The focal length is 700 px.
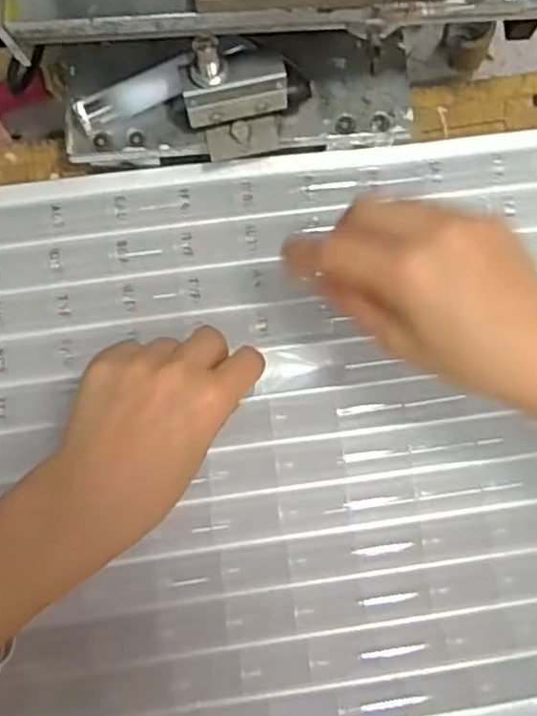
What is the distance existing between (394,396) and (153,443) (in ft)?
0.502

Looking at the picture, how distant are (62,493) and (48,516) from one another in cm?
1.1

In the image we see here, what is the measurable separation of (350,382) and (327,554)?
9.7 centimetres

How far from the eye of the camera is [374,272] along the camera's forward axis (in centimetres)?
28.6

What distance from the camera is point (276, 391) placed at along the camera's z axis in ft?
1.357

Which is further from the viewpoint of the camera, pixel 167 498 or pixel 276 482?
pixel 276 482

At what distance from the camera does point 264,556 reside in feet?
1.326

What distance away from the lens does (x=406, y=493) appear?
405 millimetres

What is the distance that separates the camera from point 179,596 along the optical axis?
40.3 centimetres

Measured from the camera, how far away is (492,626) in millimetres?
402

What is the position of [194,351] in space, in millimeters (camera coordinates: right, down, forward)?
(-35, -5, 334)

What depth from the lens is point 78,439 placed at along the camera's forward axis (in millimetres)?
311

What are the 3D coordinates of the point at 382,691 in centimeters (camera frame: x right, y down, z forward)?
(6.4, 18.2, 40.4)

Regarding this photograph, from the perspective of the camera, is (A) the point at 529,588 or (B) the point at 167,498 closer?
(B) the point at 167,498

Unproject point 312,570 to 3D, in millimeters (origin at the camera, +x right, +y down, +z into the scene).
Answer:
(26, 116, 404)

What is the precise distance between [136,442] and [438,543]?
19.2 centimetres

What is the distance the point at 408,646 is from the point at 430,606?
2.5cm

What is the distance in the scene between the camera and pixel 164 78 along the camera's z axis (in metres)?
0.377

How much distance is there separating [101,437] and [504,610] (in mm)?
248

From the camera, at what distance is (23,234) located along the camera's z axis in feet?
1.333
